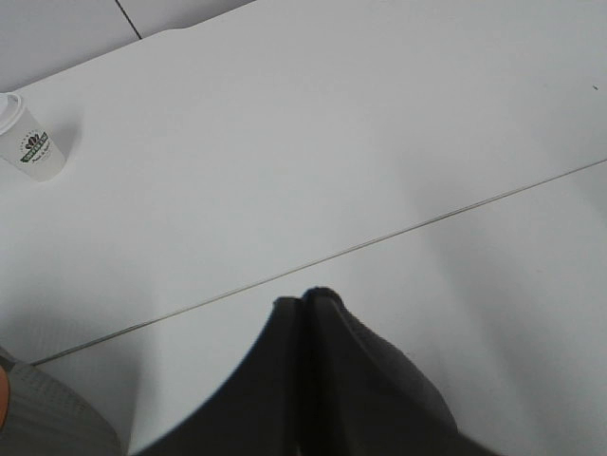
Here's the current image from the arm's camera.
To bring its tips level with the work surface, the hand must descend 33.2 cm.
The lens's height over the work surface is 44.4 cm.
